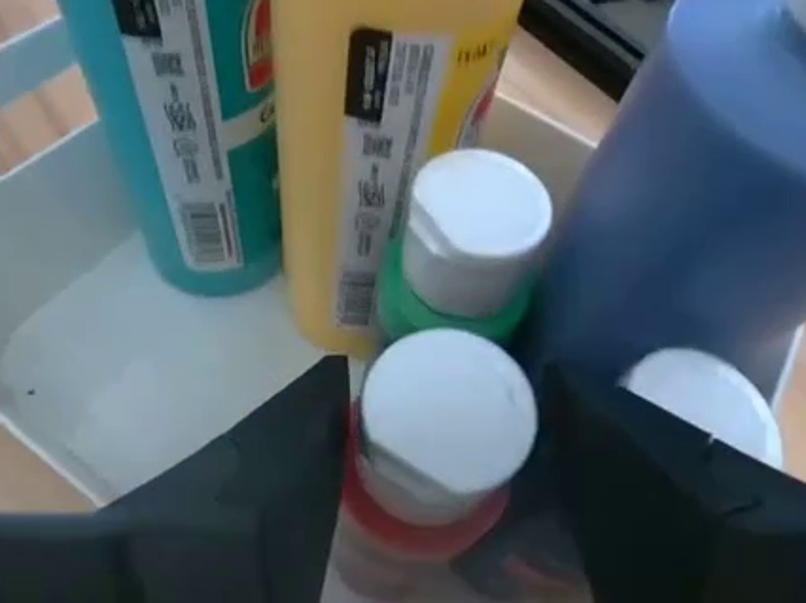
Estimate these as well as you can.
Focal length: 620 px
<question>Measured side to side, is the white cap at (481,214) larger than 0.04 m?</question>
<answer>No</answer>
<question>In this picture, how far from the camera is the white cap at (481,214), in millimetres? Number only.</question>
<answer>114</answer>
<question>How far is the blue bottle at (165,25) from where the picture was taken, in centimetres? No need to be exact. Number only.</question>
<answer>12</answer>
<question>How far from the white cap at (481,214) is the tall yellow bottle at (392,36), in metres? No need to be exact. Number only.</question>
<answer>0.04</answer>
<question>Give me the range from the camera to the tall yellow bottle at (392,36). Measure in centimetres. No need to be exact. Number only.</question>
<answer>11</answer>
